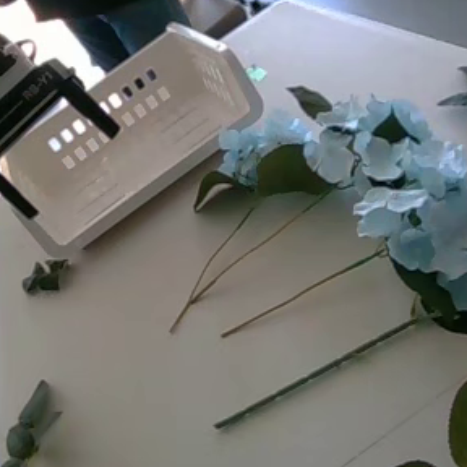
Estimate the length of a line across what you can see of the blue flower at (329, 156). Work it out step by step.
Actual size ≈ 5.1 cm
Edge pixels: (329, 130), (329, 182)
Size in pixels = 182 − 130 = 52 px
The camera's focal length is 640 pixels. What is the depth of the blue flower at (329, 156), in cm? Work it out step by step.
Distance = focal length × actual size ÷ size in pixels = 640 × 5.1 ÷ 52 = 62.8 cm
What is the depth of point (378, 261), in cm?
61.5
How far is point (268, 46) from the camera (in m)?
1.101
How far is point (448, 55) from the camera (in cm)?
81.1
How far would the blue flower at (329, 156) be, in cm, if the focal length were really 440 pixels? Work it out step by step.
Distance = focal length × actual size ÷ size in pixels = 440 × 5.1 ÷ 52 = 43.2 cm
